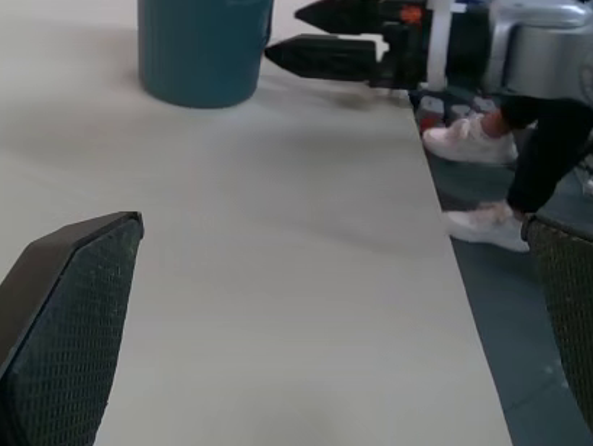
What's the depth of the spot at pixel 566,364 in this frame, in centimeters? 9.2 cm
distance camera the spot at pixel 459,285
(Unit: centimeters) 25.0 cm
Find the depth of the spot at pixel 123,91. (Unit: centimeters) 34.1 cm
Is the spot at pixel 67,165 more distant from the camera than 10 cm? Yes
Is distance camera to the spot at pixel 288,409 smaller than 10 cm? No
